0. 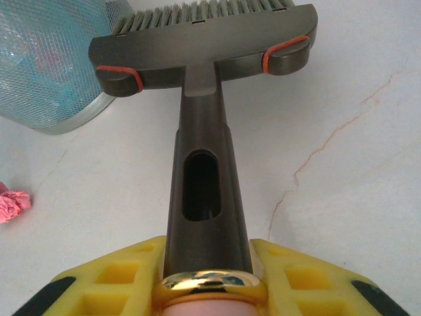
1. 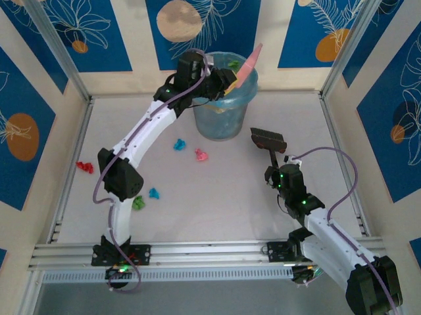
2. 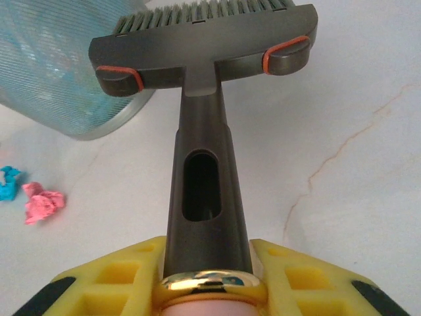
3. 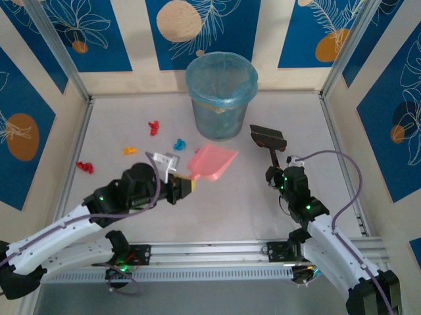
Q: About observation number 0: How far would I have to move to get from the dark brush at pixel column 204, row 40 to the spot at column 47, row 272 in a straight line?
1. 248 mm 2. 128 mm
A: 1
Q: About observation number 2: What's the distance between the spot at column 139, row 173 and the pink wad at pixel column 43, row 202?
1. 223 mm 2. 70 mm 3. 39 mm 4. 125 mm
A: 4
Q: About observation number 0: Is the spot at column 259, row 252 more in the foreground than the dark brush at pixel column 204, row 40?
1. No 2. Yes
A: 2
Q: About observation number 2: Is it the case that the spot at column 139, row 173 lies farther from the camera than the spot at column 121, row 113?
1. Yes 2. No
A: 2
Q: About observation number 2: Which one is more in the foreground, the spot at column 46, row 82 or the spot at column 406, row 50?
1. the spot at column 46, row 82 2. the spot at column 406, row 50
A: 2
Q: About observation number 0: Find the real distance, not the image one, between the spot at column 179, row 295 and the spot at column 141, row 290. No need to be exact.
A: 9 mm
